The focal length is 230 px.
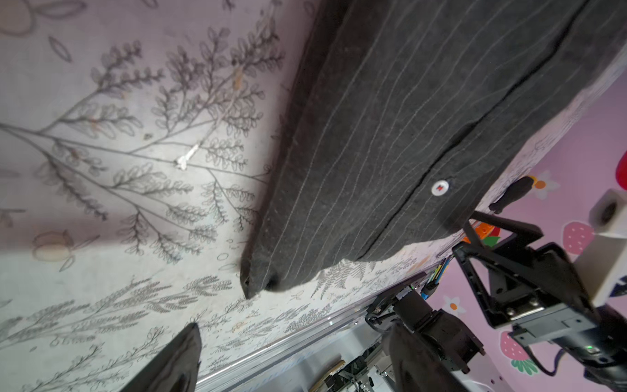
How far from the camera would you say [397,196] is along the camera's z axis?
15.7 cm

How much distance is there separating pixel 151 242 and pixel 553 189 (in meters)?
0.767

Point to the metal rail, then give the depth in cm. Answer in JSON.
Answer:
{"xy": [297, 345], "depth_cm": 32.8}

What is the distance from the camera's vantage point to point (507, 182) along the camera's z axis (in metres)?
0.485

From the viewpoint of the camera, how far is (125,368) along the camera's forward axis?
137mm

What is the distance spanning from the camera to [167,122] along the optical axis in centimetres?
7.5

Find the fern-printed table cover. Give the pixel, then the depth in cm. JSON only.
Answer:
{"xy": [118, 146], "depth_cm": 7.1}

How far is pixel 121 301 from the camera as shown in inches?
4.18

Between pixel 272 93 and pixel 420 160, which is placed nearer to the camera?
pixel 272 93

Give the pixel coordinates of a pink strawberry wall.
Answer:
[592, 128]

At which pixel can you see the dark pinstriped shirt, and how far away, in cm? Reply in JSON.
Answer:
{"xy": [423, 121], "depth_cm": 11.1}

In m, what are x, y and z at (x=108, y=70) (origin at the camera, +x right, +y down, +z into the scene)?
(-0.056, -0.032, 0.060)

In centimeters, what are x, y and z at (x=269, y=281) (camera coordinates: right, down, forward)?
(-2.7, 4.9, 13.9)

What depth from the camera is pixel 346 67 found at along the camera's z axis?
0.079 m

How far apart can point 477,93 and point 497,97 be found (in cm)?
1.9

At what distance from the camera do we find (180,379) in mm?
66

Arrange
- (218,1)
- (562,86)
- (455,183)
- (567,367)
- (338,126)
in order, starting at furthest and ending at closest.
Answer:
(567,367) > (455,183) > (562,86) > (338,126) > (218,1)

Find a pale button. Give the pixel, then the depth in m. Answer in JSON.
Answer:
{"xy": [440, 188], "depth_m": 0.165}

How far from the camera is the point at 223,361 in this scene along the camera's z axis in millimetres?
219

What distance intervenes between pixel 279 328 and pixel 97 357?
0.533 ft

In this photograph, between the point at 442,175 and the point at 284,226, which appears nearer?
the point at 284,226

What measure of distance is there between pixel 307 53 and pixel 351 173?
1.91 inches
